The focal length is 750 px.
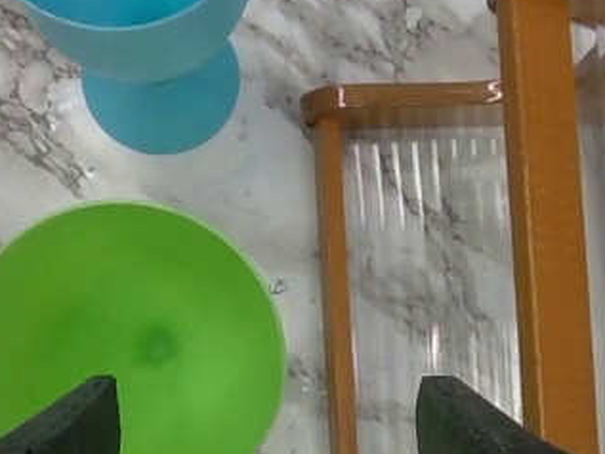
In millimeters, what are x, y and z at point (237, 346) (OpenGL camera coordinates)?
(-21, -39, -243)

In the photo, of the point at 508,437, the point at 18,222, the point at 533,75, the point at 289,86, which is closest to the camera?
the point at 508,437

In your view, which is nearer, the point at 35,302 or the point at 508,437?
the point at 508,437

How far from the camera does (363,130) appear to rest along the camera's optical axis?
14.66 inches

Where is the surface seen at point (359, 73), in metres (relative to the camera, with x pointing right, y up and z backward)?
(0.028, 0.075, -0.381)

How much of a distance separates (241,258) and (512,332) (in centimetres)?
21.7

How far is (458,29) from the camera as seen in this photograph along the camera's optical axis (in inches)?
15.34

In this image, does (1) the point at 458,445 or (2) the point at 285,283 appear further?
(2) the point at 285,283

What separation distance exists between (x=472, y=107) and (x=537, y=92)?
0.432 feet

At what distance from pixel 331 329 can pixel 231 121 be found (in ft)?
0.367

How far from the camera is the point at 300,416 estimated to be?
0.355 m

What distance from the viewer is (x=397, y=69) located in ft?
1.257

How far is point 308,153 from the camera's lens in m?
0.373

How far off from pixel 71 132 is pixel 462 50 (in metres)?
0.197

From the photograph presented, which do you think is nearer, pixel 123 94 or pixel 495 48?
pixel 123 94

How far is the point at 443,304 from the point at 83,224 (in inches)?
8.41

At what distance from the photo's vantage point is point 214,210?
0.363 meters

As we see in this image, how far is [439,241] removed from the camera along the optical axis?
373 mm

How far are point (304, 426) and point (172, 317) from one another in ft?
0.333

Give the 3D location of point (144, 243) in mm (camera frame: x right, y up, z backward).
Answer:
(-47, -5, -226)

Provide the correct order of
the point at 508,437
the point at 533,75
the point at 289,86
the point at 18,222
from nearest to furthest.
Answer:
the point at 508,437 → the point at 533,75 → the point at 18,222 → the point at 289,86

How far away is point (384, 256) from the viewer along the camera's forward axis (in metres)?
0.369

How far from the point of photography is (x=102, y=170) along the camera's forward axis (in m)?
0.360
